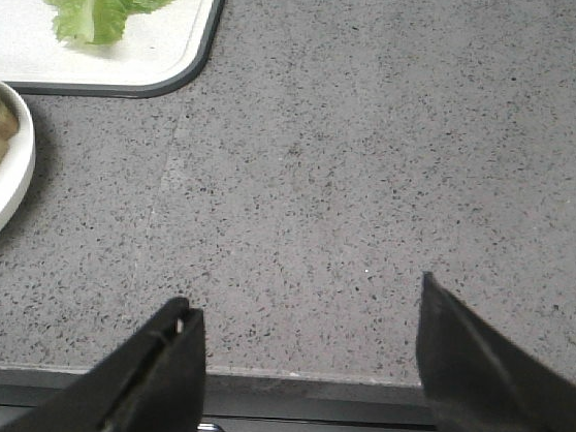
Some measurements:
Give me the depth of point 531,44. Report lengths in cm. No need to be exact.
It's 37 centimeters away.
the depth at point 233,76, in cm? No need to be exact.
It's about 38 centimeters away.
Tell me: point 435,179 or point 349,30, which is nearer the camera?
Point 435,179 is closest.
